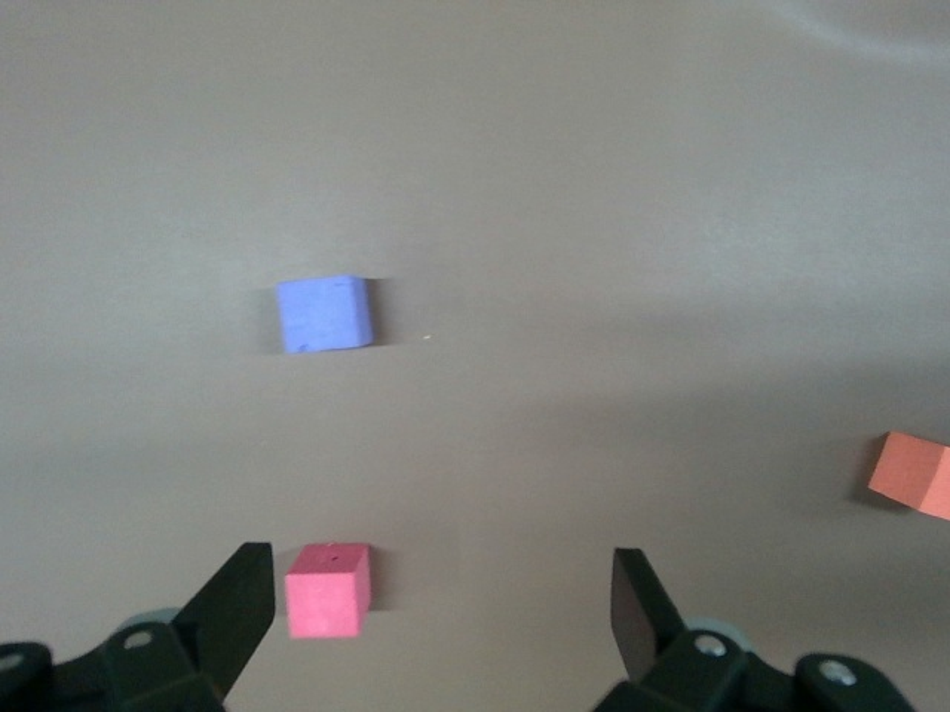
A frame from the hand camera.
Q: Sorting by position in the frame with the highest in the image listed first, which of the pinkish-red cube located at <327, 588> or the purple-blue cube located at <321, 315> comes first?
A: the purple-blue cube
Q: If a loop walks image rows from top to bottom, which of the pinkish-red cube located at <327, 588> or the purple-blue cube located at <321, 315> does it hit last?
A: the pinkish-red cube
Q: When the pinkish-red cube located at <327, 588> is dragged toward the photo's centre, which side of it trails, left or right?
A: left
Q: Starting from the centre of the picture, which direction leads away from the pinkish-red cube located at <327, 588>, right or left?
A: right
